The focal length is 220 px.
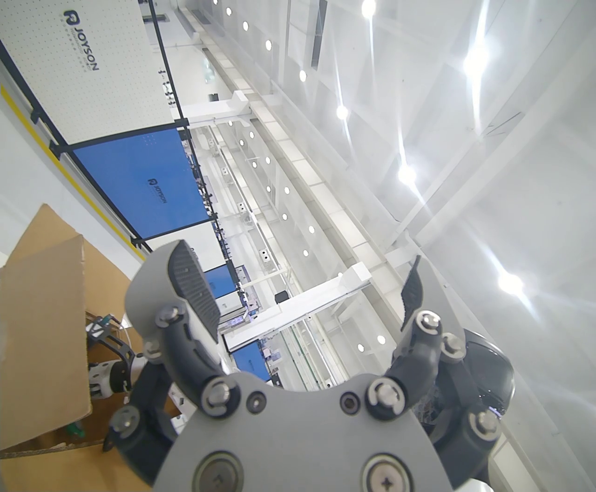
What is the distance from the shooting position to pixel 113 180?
2.198 meters

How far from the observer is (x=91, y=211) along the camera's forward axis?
2110 millimetres

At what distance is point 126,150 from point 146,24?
1064 millimetres

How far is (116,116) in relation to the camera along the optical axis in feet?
5.977

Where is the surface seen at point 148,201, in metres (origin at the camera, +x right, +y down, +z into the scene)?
(-1.849, -0.529, 2.580)

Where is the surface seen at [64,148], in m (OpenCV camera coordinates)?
(-2.086, -0.851, 1.773)

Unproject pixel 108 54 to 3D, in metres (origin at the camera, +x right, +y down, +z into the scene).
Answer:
(-1.462, -1.433, 1.499)

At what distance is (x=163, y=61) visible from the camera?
5.609 feet

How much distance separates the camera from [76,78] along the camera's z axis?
4.918ft

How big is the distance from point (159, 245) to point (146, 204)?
2.640 ft

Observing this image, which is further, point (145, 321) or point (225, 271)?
point (225, 271)

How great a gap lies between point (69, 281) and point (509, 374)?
74.0cm

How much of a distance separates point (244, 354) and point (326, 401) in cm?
677.1

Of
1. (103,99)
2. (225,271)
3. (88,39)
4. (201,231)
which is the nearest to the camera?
(88,39)

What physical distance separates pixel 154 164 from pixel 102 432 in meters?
2.610

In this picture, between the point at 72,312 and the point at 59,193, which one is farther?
the point at 59,193

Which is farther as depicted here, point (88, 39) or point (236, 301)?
point (236, 301)

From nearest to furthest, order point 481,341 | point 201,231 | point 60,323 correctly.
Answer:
point 60,323 < point 481,341 < point 201,231

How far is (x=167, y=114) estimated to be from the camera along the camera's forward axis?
2025mm

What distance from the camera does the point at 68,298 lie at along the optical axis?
0.791 ft

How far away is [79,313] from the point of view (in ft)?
0.768

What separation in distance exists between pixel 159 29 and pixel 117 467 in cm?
249.3

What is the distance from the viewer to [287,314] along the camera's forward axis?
18.442 ft
